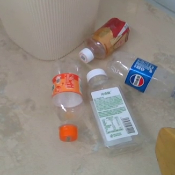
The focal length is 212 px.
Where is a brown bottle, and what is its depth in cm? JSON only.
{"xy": [109, 38], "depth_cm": 46.3}
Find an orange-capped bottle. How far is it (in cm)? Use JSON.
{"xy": [67, 94], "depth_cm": 37.3}
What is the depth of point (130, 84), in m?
0.415
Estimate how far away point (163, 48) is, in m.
0.509
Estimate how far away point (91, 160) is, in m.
0.350
